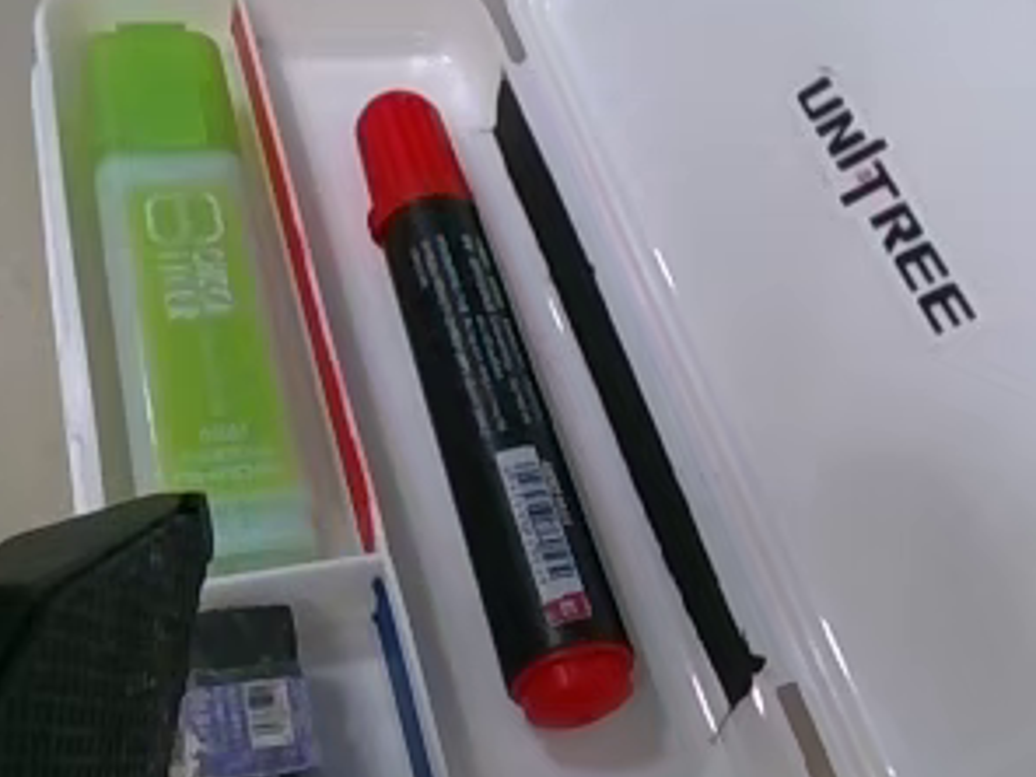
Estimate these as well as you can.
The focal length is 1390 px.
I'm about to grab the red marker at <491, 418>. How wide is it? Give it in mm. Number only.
18

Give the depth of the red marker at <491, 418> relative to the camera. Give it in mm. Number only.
221

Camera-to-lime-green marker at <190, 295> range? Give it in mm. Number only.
227

